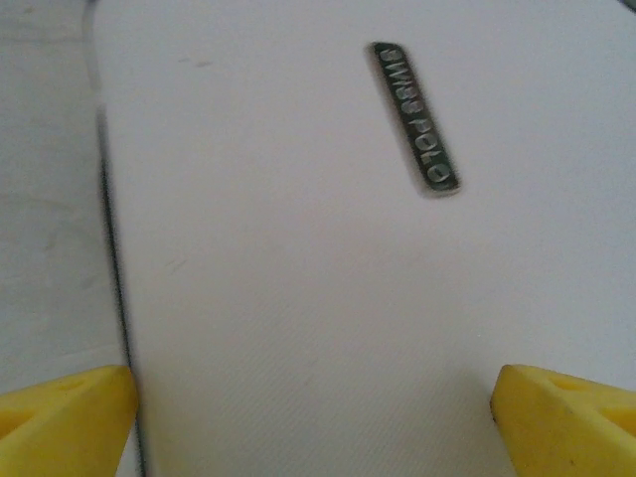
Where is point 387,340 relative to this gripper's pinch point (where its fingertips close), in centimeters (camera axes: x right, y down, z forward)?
(1.8, -0.9, 0.8)

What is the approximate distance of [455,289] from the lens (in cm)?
10.8

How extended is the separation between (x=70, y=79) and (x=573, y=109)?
0.381 metres

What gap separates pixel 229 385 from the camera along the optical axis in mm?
92

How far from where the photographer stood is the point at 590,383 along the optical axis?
0.078 metres

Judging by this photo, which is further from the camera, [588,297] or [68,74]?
[68,74]

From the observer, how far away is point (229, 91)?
0.119 metres

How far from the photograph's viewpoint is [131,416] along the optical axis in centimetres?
9.2

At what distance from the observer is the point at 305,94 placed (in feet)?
0.405

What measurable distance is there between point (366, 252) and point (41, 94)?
35.2 cm

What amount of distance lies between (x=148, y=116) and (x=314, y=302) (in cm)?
7.2

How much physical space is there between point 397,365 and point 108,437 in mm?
67

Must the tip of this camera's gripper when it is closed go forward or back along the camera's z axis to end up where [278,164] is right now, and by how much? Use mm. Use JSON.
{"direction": "forward", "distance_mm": 21}

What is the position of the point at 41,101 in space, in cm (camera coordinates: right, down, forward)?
(-22.8, -11.6, 32.4)

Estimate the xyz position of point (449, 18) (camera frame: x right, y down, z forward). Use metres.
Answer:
(0.052, -0.084, 0.147)

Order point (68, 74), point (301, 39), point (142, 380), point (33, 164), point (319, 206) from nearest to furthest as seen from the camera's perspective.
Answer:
point (142, 380) < point (319, 206) < point (301, 39) < point (33, 164) < point (68, 74)

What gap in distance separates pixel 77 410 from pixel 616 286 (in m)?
0.140

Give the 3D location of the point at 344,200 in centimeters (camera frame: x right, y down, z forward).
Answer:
(0.9, -1.1, 11.3)

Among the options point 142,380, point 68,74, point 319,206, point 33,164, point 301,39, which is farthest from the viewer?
point 68,74

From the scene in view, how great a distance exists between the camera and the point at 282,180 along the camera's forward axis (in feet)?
0.367

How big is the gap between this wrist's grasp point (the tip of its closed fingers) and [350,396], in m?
0.009

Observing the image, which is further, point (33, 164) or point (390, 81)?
point (33, 164)

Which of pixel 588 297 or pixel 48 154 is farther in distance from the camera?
pixel 48 154

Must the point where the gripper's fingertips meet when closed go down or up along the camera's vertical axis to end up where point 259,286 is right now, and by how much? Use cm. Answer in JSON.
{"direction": "up", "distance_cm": 2.3}

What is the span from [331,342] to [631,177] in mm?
120

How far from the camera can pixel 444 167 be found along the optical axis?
0.401ft

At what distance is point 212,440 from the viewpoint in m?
0.088
